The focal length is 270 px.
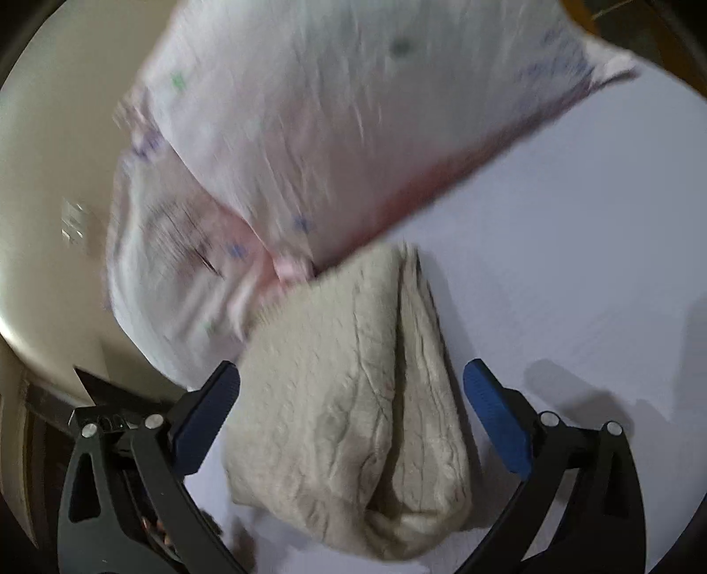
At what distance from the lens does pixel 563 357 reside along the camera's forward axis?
0.363 ft

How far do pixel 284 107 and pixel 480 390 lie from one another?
20.8 centimetres

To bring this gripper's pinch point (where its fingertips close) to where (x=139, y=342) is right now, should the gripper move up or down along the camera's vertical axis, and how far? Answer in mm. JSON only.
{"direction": "down", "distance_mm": 74}

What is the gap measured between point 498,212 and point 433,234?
62mm

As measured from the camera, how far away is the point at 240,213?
0.245 meters

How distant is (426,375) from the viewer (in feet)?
0.516

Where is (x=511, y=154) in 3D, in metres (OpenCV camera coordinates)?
(0.136, -0.116, 0.185)

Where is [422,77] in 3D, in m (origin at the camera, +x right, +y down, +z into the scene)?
(0.047, -0.146, 0.139)

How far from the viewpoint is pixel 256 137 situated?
178 millimetres

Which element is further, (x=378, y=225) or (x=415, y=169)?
(x=378, y=225)

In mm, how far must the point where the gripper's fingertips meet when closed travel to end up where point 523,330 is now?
100

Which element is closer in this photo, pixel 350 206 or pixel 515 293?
pixel 515 293

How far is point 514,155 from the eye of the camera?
18.2cm

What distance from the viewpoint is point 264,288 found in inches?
13.24

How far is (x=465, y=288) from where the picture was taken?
0.180 meters

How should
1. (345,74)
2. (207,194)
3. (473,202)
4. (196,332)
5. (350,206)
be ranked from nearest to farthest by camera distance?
(345,74) → (473,202) → (350,206) → (207,194) → (196,332)

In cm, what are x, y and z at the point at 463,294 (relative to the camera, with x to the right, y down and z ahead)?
(7.6, 0.4, 18.0)

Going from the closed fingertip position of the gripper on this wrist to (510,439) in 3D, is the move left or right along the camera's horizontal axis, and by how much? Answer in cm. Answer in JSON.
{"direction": "right", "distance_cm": 4.9}

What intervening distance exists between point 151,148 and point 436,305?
0.405 m

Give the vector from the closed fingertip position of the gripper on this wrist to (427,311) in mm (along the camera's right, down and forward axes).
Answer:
(51, -21, 59)

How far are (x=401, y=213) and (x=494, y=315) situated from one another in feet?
0.454

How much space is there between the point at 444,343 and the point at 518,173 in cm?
14.8

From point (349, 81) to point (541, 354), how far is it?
0.208 metres

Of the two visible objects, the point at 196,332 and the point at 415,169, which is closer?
the point at 415,169

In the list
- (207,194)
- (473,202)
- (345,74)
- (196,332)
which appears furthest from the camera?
(196,332)

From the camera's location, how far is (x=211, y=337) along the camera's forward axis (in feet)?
1.203

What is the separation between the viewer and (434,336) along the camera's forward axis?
17.2 cm
